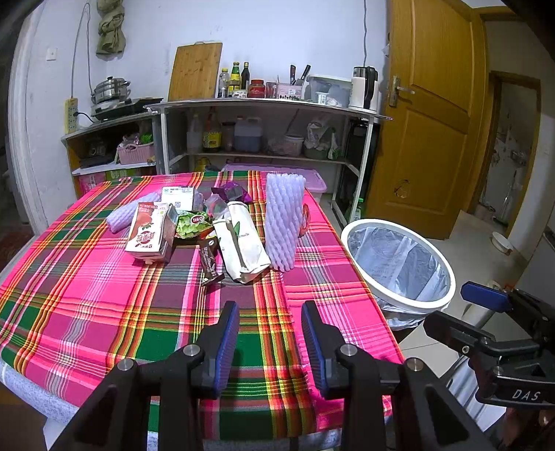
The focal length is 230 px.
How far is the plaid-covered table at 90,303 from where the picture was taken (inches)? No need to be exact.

7

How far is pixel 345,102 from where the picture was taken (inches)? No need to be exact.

42

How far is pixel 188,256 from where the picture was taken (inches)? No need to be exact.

11

